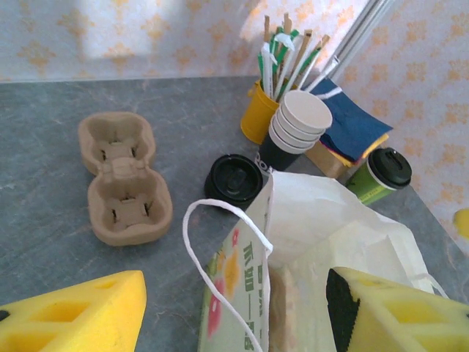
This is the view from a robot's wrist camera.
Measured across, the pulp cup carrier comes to 9.1 centimetres.
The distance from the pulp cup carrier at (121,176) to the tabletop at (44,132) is 19.0 centimetres.
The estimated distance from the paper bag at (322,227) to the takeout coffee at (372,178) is 28.2 centimetres.
